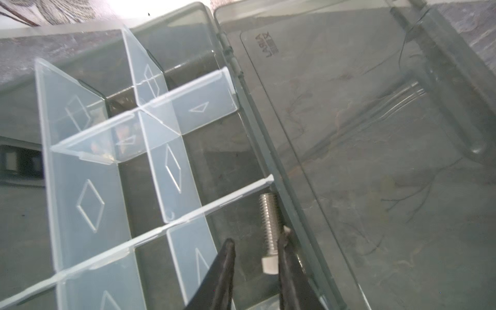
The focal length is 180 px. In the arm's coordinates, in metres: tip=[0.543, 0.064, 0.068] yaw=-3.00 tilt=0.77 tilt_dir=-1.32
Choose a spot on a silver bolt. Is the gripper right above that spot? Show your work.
Silver bolt: pixel (269, 227)
Where the gripper would land: (258, 234)
Error right in the picture ≈ 0.009 m
Error up in the picture ≈ 0.007 m
Picture right, in the arm's axes = (cos(yaw), sin(yaw)) = (cos(-3.00), sin(-3.00)) = (-0.990, -0.141)
Picture up, in the arm's axes = (-sin(yaw), cos(yaw)) = (0.141, -0.990)
Move = error right × picture right + error up × picture up = 0.009 × (-0.990, -0.141) + 0.007 × (0.141, -0.990) = (-0.008, -0.008) m
Goal = tip + move = (0.543, 0.064) + (-0.008, -0.008) = (0.535, 0.056) m
Distance to move = √((-0.008)² + (-0.008)²) = 0.011 m
Lined up (within 0.02 m)? 0.011 < 0.02, so yes
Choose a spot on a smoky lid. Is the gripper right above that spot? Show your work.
Smoky lid: pixel (376, 134)
Where the gripper would land: (258, 234)
Error right in the picture ≈ 0.106 m
Error up in the picture ≈ 0.077 m
Picture right, in the arm's axes = (cos(yaw), sin(yaw)) = (cos(-3.00), sin(-3.00)) = (-0.990, -0.141)
Picture up, in the arm's axes = (-sin(yaw), cos(yaw)) = (0.141, -0.990)
Move = error right × picture right + error up × picture up = 0.106 × (-0.990, -0.141) + 0.077 × (0.141, -0.990) = (-0.094, -0.091) m
Goal = tip + move = (0.543, 0.064) + (-0.094, -0.091) = (0.449, -0.027) m
Distance to move = √((-0.094)² + (-0.091)²) = 0.131 m
Lined up (within 0.02 m)? 0.131 ≥ 0.02, so no
